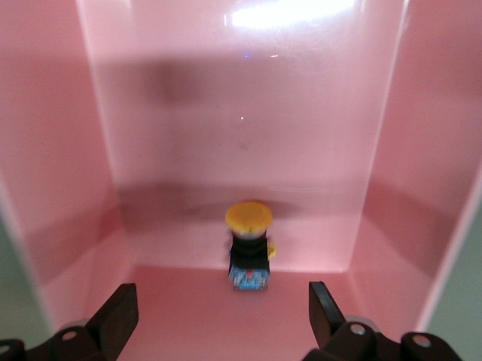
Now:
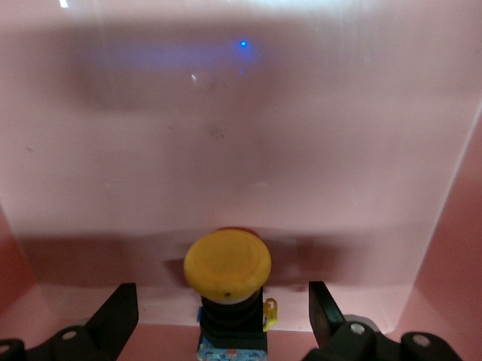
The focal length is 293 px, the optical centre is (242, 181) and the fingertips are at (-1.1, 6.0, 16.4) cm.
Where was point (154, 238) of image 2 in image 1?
[204, 207]
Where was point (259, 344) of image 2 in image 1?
[265, 266]
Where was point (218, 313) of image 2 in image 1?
[243, 245]
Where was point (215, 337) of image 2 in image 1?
[240, 261]
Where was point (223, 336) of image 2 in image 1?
[245, 260]
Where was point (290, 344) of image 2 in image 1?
[283, 278]
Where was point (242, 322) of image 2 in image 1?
[256, 253]
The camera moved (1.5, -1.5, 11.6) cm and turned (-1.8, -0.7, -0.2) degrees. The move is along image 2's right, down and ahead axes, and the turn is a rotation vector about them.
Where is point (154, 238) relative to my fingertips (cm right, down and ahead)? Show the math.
Same point in image 1: (204, 207)
Lens distortion: small
With the camera's turn undone = (204, 207) rotated by (1.8, 0.7, 0.2) degrees = (208, 198)
Shift in x = 208 - 154 = 54 px
Pixels from centre = 208 - 242 = -34 px
Depth = (focal length * move right - pixels from centre * move ahead) / shift = (293 * 1.5 - (-34) * 11.6) / 54 = (439.5 - (-394.4)) / 54 = 833.9 / 54 = 15.4 cm
Right of the camera = (x - centre x) * depth / focal length = (154 - 242) * 15.4 / 293 = -4.6 cm
Down from the camera = (y - centre y) * depth / focal length = (238 - 181) * 15.4 / 293 = 3.0 cm
Offset = (right, down, depth) - fingertips = (-4.6, 3.0, 15.4) - (-1.1, 6.0, 16.4) = (-3.5, -3.0, -1.0) cm
Between the fingers? no
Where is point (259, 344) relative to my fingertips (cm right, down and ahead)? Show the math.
Same point in image 1: (265, 266)
Lens distortion: small
With the camera's turn undone = (265, 266) rotated by (1.8, 0.7, 0.2) degrees = (268, 256)
Shift in y = 256 - 344 = -88 px
Pixels from centre = 256 - 181 = 75 px
Depth = (focal length * move down - pixels from centre * move ahead) / shift = (293 * (-1.5) - 75 * 11.6) / (-88) = (-439.5 - 870) / (-88) = -1309.5 / (-88) = 14.9 cm
Right of the camera = (x - centre x) * depth / focal length = (259 - 242) * 14.9 / 293 = 0.9 cm
Down from the camera = (y - centre y) * depth / focal length = (344 - 181) * 14.9 / 293 = 8.3 cm
Offset = (right, down, depth) - fingertips = (0.9, 8.3, 14.9) - (-1.1, 6.0, 16.4) = (2.0, 2.3, -1.5) cm
Between the fingers? no
